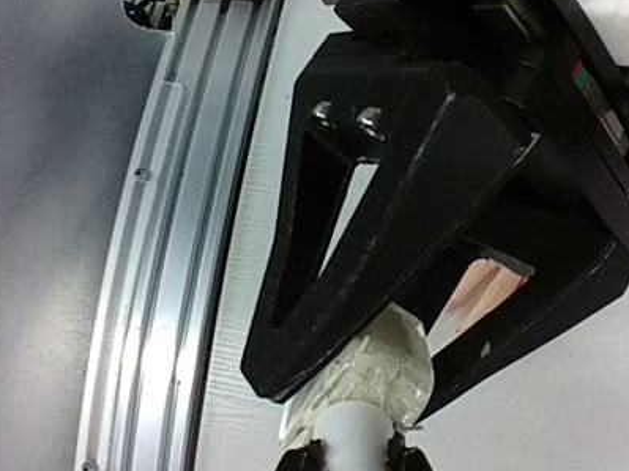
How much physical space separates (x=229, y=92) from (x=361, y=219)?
0.367 m

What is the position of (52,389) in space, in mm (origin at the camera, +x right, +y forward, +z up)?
(-214, 399, -128)

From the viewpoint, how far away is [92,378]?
1.302 feet

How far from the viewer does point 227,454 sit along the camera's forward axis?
395 millimetres

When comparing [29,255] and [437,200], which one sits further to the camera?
[29,255]

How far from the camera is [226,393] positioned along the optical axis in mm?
405

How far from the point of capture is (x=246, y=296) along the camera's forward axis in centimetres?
41.9

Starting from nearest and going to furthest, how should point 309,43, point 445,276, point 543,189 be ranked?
point 543,189 → point 445,276 → point 309,43

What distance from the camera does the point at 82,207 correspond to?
0.429m

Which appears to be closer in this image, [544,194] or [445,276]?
[544,194]

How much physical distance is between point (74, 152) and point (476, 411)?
0.397m

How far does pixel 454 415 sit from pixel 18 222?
1.297ft

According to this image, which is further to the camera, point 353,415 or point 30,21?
point 30,21

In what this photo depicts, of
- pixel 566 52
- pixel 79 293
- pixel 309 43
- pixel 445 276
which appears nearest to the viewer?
pixel 566 52

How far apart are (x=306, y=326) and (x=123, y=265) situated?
34.0cm

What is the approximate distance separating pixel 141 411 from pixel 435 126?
37.3cm

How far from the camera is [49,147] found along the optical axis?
44.1cm

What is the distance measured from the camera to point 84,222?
0.426 metres

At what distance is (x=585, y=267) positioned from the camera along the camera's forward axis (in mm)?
118

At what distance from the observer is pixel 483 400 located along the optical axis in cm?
39.9

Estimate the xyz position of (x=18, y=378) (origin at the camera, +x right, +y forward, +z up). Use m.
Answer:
(-0.249, 0.401, -0.123)

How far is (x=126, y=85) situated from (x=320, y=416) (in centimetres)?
42.0

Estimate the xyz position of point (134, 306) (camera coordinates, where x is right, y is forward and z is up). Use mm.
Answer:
(-140, 407, -56)
